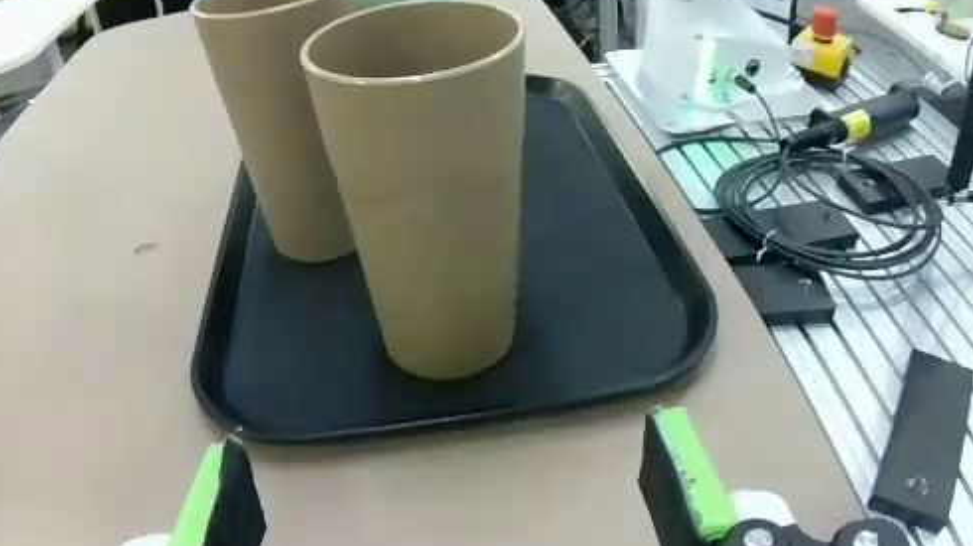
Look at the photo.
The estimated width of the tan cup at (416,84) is 71 millimetres.
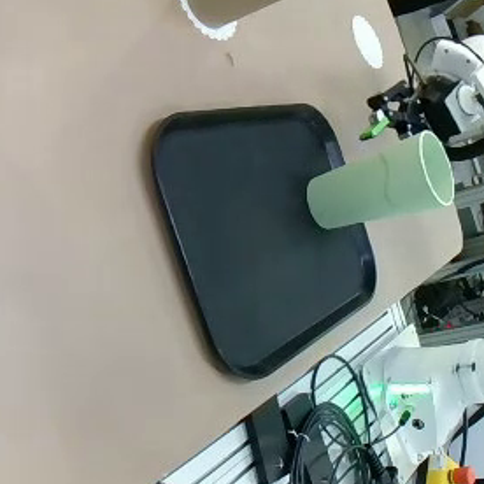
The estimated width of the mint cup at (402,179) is 70 millimetres.
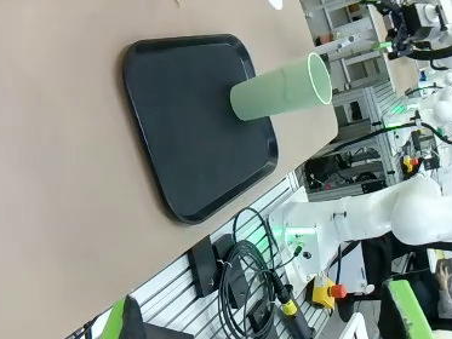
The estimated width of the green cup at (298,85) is 72 millimetres.
